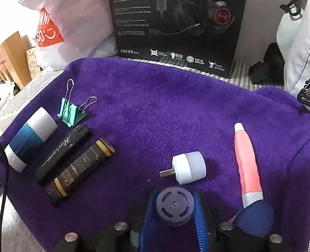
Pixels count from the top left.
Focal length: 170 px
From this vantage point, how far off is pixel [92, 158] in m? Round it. The camera depth at pixel [92, 158] is 0.14 m.
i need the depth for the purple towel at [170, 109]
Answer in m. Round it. The photo places the purple towel at [170, 109] at a depth of 0.18 m.
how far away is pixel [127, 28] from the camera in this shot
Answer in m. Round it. The camera is separated from pixel [127, 28] by 0.25 m.
